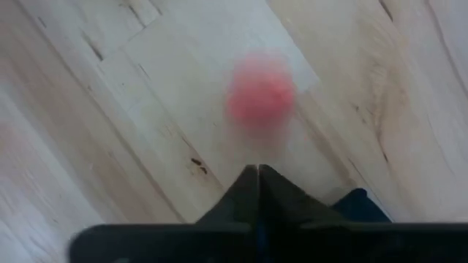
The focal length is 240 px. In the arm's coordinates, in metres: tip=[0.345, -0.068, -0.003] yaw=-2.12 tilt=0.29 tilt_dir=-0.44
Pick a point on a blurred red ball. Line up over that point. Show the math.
Blurred red ball: pixel (260, 93)
Spot straight below the gripper: (256, 167)
Error right in the image ≈ 0.002 m
Error up in the image ≈ 0.037 m
Image right, in the arm's axes = (cos(yaw), sin(yaw)) = (cos(-2.12), sin(-2.12)) = (-0.522, -0.853)
Image up, in the arm's axes = (-sin(yaw), cos(yaw)) = (0.853, -0.522)
Move = error right × image right + error up × image up = 0.002 × (-0.522, -0.853) + 0.037 × (0.853, -0.522) = (0.031, -0.021) m
Target = tip + move = (0.345, -0.068) + (0.031, -0.021) = (0.376, -0.089) m
Distance to move = √(0.031² + (-0.021)²) = 0.037 m
Lined up before moving (within 0.02 m)? 0.037 ≥ 0.02, so no
